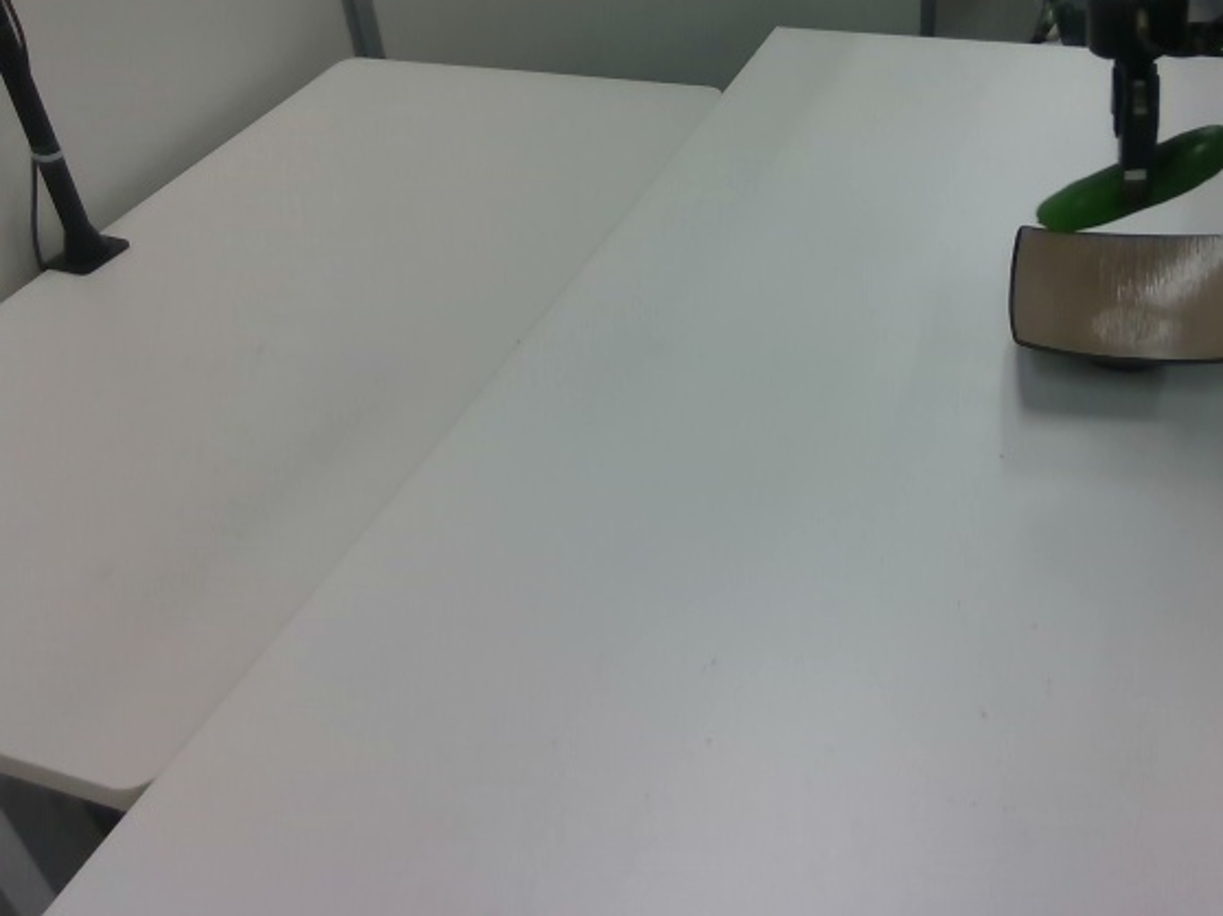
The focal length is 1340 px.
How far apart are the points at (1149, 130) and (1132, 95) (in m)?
0.034
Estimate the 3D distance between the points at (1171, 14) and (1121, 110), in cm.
8.6
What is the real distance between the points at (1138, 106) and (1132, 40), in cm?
5.0
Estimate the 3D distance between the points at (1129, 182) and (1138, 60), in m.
0.107
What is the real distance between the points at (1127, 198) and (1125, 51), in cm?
12.8
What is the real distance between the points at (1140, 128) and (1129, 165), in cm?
4.1
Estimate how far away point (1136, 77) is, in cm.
103.8
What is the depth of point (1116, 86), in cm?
106.4
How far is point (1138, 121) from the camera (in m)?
1.029
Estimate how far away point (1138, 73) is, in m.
1.035
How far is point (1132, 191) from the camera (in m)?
1.097
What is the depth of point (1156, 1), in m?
1.027
